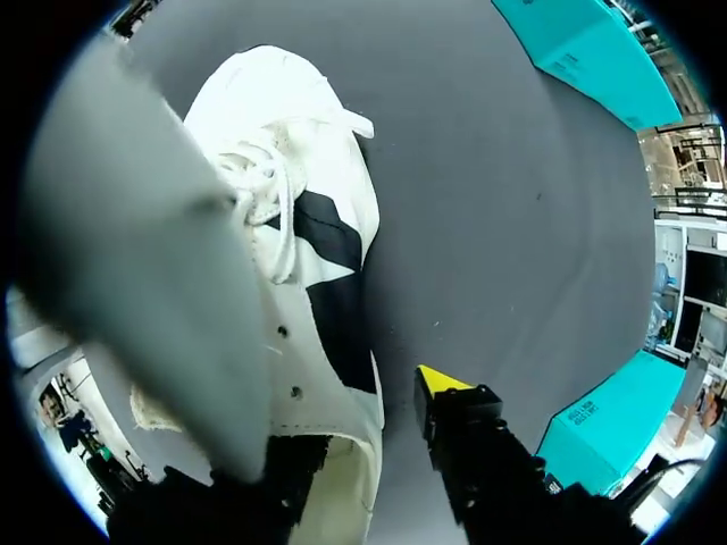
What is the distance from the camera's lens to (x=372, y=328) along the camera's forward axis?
0.515 feet

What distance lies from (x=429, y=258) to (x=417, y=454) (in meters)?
0.183

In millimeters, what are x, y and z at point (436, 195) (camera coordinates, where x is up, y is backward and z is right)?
(56, -149, 38)

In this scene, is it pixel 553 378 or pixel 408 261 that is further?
pixel 553 378

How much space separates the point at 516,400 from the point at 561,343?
0.241 feet

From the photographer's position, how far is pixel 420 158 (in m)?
0.144

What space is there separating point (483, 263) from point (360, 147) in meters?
0.117

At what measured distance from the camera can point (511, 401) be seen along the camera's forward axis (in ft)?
0.607

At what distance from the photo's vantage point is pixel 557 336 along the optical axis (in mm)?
181

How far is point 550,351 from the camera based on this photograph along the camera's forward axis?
18.2 cm

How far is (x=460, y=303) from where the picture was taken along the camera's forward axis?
0.531 feet

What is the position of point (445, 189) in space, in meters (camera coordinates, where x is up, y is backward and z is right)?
(0.061, -0.149, 0.045)

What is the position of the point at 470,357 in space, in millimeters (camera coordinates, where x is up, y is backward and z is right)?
(-60, -170, 72)

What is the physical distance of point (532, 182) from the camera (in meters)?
0.156

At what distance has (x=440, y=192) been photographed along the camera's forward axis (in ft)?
0.488

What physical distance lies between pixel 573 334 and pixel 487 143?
0.205 m

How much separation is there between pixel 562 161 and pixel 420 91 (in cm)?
14.9

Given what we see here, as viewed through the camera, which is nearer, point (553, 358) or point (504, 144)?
point (504, 144)

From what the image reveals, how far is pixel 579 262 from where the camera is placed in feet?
0.568

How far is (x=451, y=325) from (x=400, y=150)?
4.97 inches

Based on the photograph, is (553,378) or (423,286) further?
(553,378)
